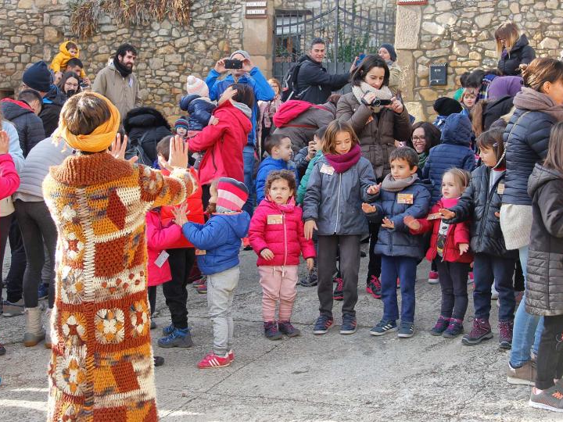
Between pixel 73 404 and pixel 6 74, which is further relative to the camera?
pixel 6 74

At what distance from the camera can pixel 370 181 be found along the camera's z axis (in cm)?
611

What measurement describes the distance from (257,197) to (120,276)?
389 centimetres

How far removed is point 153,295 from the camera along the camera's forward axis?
595 centimetres

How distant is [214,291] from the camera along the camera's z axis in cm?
543

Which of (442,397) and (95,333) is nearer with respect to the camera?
(95,333)

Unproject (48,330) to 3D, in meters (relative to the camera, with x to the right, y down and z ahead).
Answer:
(-1.73, 0.89, 5.87)

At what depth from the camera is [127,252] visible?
3523 millimetres

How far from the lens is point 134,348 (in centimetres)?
349

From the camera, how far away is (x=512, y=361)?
4934 mm

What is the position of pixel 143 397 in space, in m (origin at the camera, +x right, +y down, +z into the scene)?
(-0.61, 0.82, 3.48)

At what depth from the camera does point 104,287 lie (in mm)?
3464

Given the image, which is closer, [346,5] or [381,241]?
[381,241]

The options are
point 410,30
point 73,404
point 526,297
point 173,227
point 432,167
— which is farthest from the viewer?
point 410,30

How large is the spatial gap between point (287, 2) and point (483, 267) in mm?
9791

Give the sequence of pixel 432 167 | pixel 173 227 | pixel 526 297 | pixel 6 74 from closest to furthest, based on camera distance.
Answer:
pixel 526 297
pixel 173 227
pixel 432 167
pixel 6 74

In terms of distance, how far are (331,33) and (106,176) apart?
10.5 meters

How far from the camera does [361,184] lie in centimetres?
614

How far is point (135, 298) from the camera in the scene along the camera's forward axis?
354 cm

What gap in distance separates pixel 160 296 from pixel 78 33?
28.7 feet

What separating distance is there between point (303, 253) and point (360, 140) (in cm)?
150

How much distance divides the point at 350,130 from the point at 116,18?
375 inches

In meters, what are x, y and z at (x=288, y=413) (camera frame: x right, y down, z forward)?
(0.04, 1.15, 4.55)
